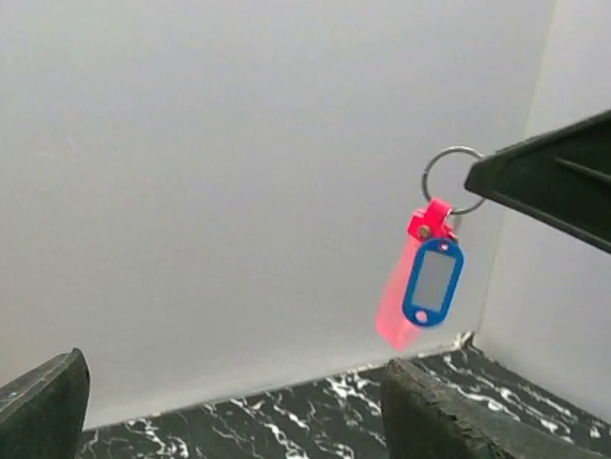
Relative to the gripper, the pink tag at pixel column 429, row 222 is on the right.
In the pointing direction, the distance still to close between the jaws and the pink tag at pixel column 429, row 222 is 113 mm.
